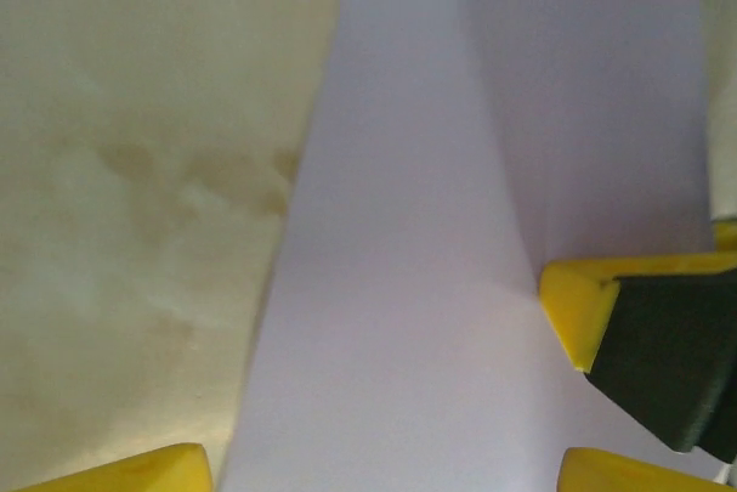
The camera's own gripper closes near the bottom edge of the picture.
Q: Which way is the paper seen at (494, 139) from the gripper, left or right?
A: right
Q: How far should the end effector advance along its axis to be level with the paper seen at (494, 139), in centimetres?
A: about 10.1 centimetres
